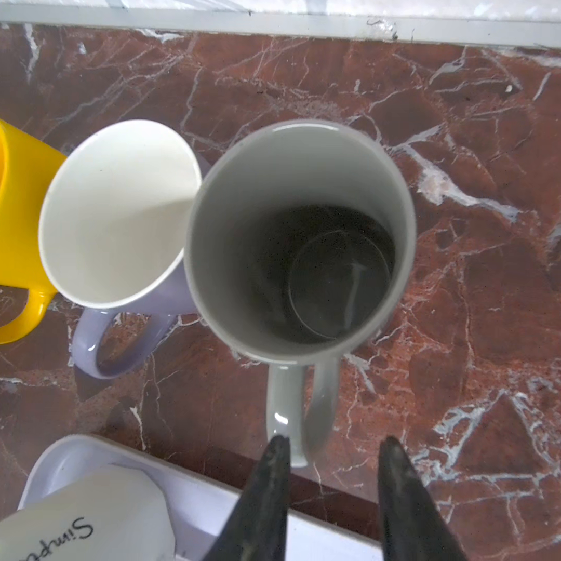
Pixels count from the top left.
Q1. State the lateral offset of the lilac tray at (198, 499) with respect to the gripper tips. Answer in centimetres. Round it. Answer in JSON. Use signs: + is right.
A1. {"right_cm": -8}

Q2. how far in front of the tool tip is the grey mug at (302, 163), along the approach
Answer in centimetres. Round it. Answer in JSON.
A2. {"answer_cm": 8}

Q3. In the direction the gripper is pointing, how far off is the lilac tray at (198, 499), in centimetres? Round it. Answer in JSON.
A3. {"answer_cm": 7}

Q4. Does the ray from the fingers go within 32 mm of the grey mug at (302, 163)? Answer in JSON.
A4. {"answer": false}

